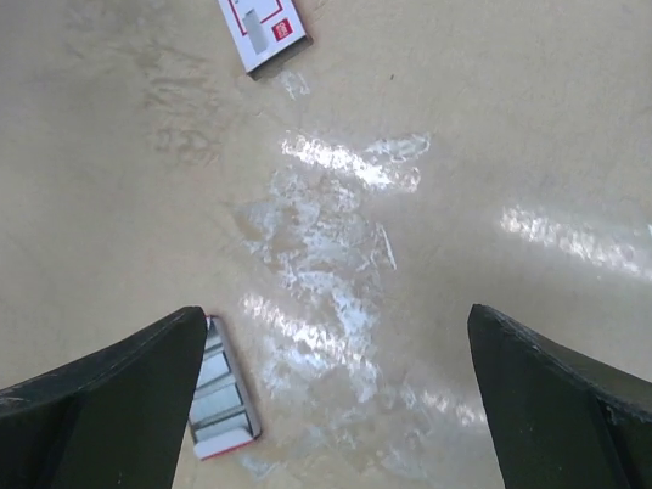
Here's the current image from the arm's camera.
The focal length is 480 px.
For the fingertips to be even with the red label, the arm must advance 6.8 inches.
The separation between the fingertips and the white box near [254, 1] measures 7.8 inches.
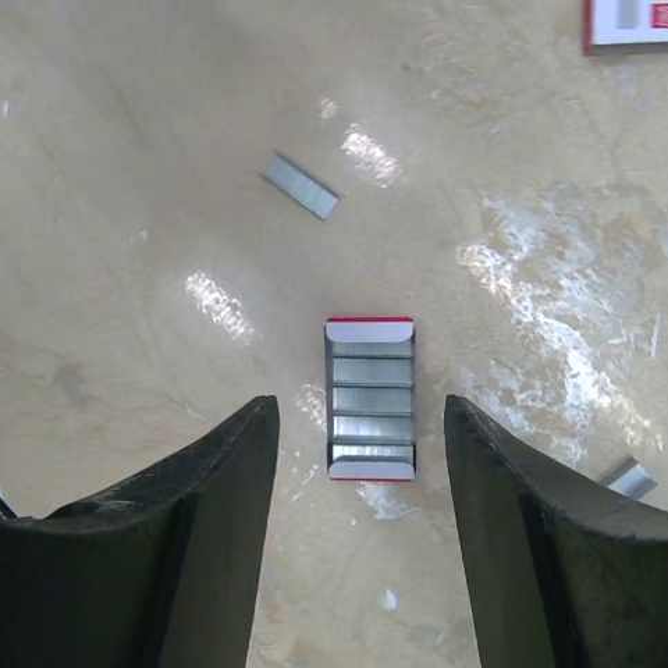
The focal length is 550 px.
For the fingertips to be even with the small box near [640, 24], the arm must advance 6.2 inches.
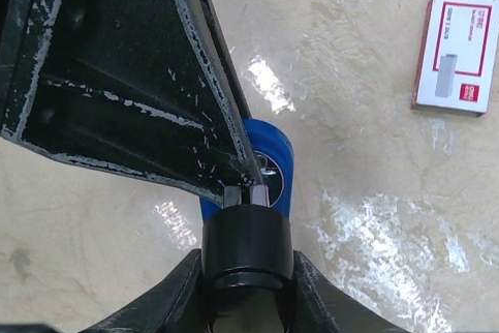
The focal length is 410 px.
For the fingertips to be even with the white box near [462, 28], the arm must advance 5.8 inches.
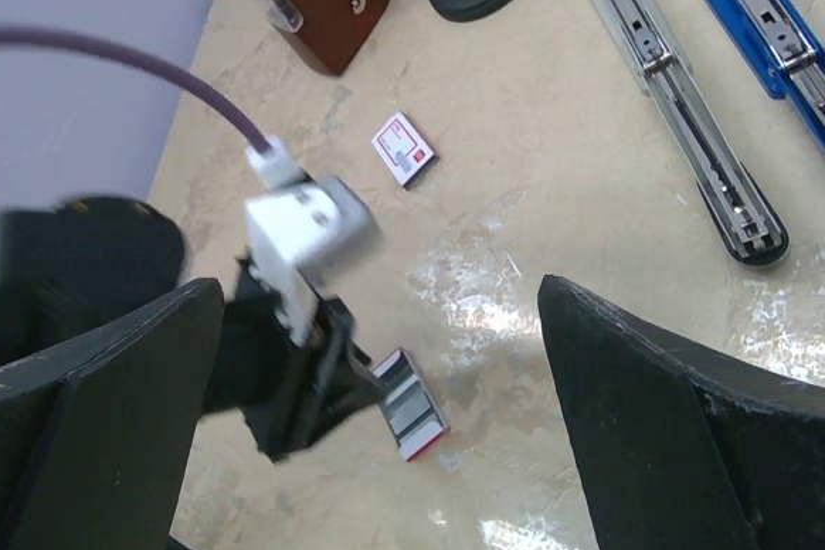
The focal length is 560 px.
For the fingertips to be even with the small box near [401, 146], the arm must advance 11.0 inches.
